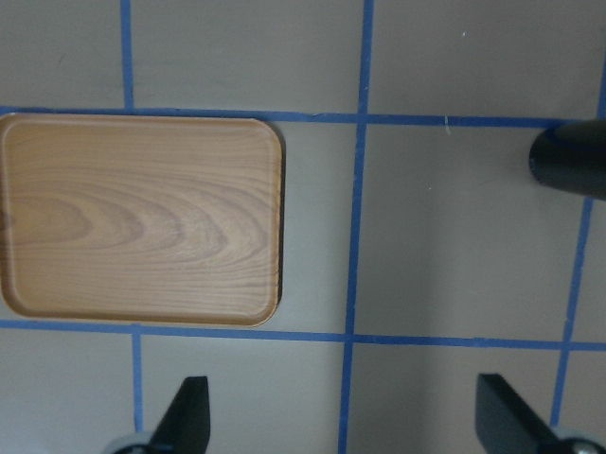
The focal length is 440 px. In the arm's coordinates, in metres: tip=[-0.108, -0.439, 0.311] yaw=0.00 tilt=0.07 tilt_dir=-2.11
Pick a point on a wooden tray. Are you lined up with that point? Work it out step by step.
Wooden tray: pixel (139, 218)
Spot straight below the gripper: (327, 234)
Error right in the image ≈ -0.203 m
Error up in the image ≈ 0.020 m
Image right, in the arm's axes = (cos(yaw), sin(yaw)) = (cos(0.00), sin(0.00)) = (1.000, 0.000)
Image up, in the arm's axes = (-sin(yaw), cos(yaw)) = (0.000, 1.000)
Move = error right * image right + error up * image up = -0.203 * (1.000, 0.000) + 0.020 * (0.000, 1.000) = (-0.203, 0.020) m
New position = tip + move = (-0.108, -0.439) + (-0.203, 0.020) = (-0.311, -0.419) m
Length of the move = sqrt((-0.203)^2 + 0.020^2) = 0.204 m
Lined up (within 0.02 m)? 0.204 >= 0.02, so no
